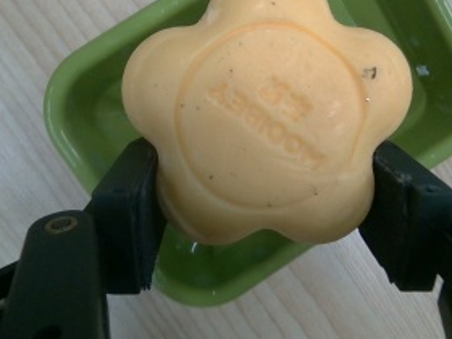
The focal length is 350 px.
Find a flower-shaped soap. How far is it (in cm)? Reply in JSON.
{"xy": [268, 89], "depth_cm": 6.5}
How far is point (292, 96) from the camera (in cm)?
6.5
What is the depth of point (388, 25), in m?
0.12
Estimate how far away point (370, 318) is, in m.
0.15
